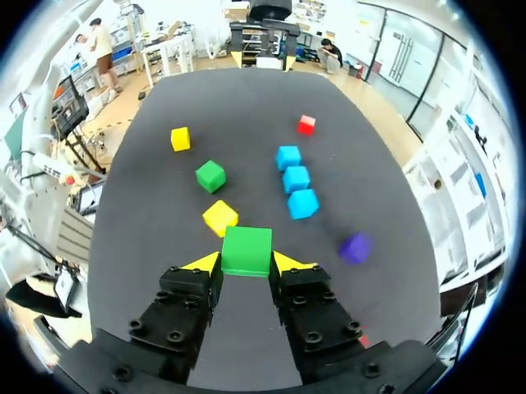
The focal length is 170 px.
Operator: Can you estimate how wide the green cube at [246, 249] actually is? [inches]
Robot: 1
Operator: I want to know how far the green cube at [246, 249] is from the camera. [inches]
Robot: 4
